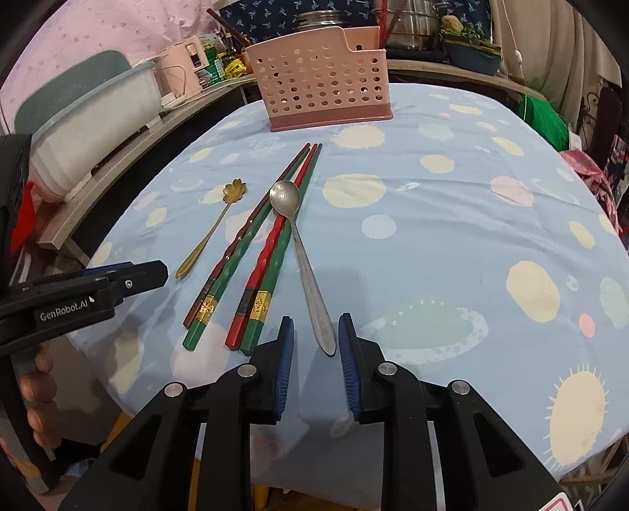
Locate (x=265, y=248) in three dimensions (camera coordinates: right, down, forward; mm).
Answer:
(-35, -11, 169)

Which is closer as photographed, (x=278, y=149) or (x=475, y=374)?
(x=475, y=374)

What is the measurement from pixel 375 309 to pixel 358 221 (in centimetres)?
7.1

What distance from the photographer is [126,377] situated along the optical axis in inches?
5.00

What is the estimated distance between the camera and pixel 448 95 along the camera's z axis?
1.181 ft

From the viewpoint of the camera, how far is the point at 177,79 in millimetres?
554

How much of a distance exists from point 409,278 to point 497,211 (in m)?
0.104

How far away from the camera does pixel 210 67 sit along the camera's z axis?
2.192 feet

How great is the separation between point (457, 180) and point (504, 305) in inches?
4.86

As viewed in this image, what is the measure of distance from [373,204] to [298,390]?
0.142 metres

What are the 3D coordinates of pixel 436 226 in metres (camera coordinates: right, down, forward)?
(0.085, -0.027, 0.156)

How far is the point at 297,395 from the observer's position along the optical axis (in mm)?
109

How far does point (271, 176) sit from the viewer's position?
239mm

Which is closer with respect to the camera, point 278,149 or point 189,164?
point 278,149

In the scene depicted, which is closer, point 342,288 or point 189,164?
point 342,288

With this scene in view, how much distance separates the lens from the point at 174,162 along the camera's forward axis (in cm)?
36.4

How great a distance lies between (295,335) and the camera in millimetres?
129
